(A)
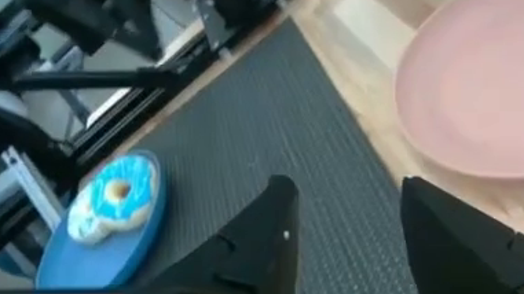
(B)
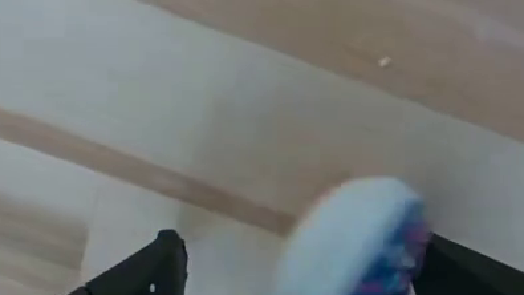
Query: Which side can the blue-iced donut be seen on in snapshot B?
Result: Right
